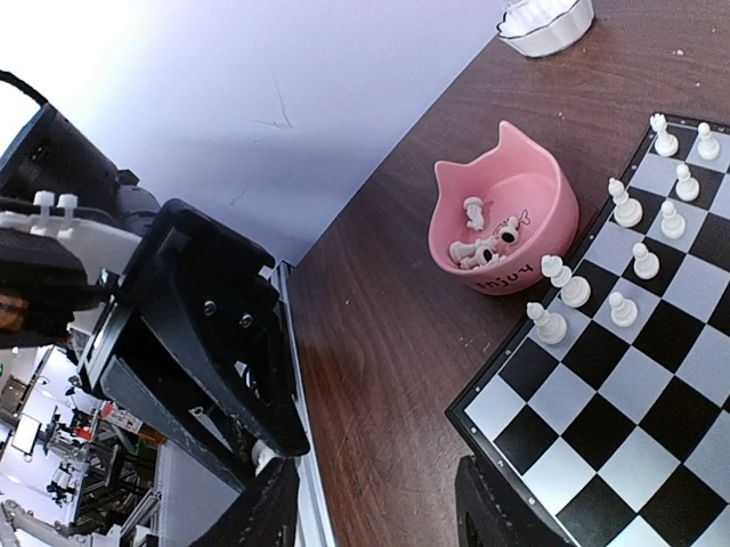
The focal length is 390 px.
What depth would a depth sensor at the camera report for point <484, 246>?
Point <484, 246> sits about 11.6 inches away.
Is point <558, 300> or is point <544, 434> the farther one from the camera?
My answer is point <558, 300>.
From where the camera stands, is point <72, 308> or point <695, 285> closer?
Should be point <72, 308>.
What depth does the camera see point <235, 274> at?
The camera is 6.8 inches from point <235, 274>.
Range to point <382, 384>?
It's roughly 13.4 inches from the lens.
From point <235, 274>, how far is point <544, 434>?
roughly 7.3 inches
